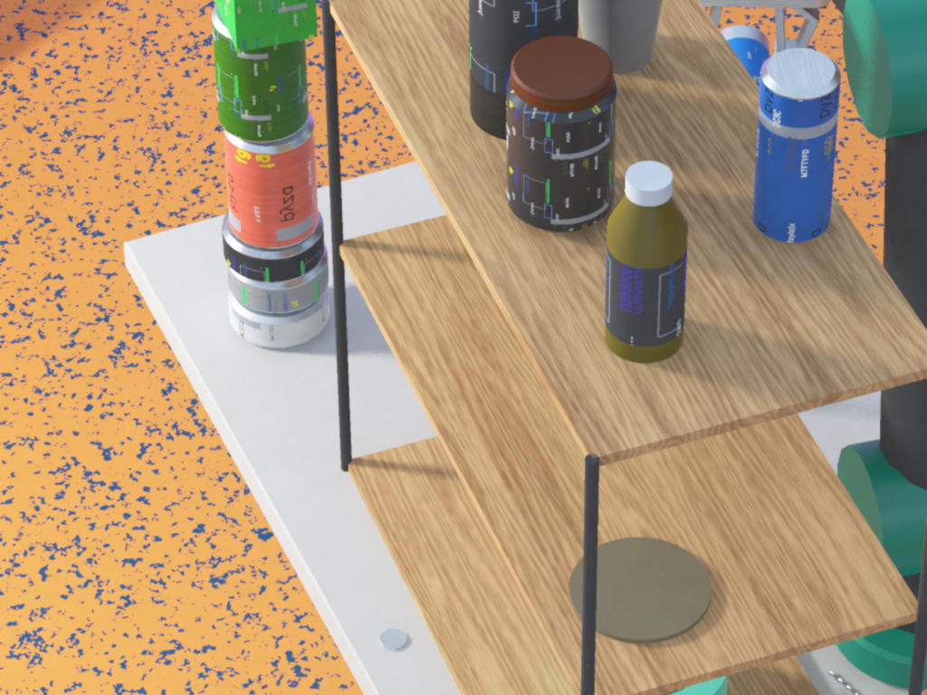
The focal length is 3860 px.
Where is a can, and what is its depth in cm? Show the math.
Location: (272, 188)
Edges: (227, 183), (316, 178)
Span in pixels = sqrt((316 - 227)^2 + (183 - 178)^2) = 89 px
Real span: about 7.3 cm
Distance from the camera = focal length * real span / span in pixels = 3860 * 7.3 / 89 = 316.6 cm
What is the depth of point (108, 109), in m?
4.88
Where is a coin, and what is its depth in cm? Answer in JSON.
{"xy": [393, 639], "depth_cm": 301.6}
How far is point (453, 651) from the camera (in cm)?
299.7
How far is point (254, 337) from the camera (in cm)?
326.0
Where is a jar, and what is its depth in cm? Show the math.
Location: (560, 134)
Edges: (561, 35), (561, 232)
Span in pixels = 232 - 35 = 197 px
Real span: about 13.4 cm
Distance from the camera = focal length * real span / span in pixels = 3860 * 13.4 / 197 = 262.6 cm
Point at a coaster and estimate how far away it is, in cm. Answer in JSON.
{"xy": [645, 590], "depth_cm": 271.1}
